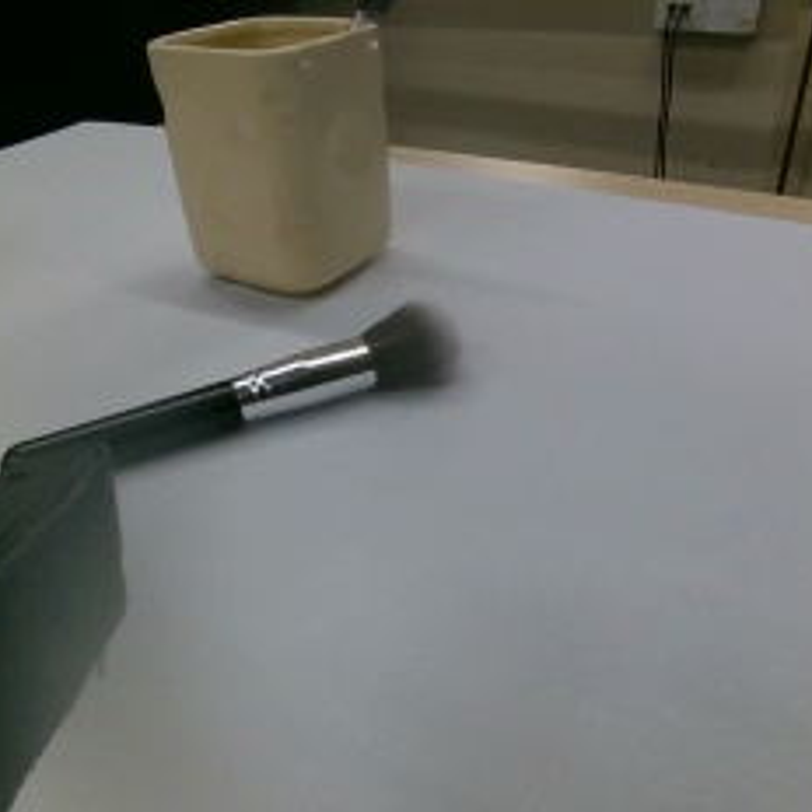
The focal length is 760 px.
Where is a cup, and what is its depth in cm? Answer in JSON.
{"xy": [267, 78], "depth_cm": 29.7}
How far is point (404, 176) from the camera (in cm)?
49.1
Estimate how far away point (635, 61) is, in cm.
141.1
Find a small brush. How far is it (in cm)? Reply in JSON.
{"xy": [397, 358], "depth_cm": 28.3}
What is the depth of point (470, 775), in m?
0.17
